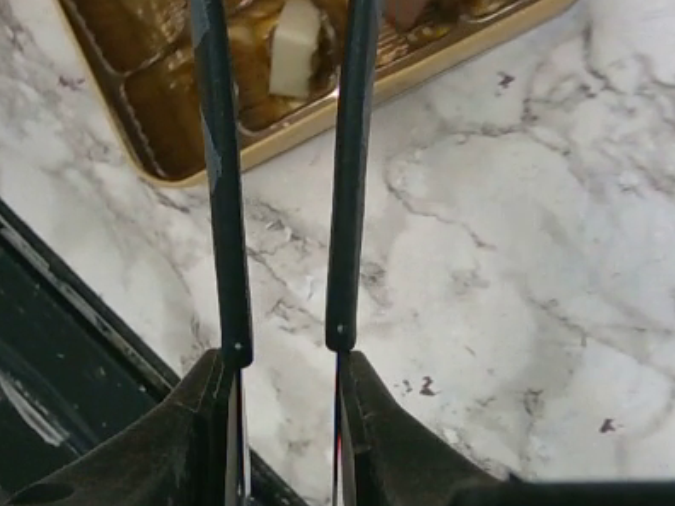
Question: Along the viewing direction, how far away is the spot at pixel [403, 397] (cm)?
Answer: 31.0

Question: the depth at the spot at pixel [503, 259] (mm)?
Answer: 284

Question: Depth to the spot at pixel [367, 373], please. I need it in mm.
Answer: 124

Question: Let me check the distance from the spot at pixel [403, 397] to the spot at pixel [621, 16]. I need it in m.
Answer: 0.182

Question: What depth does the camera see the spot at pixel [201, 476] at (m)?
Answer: 0.093

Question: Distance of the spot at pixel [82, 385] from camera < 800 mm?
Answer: yes

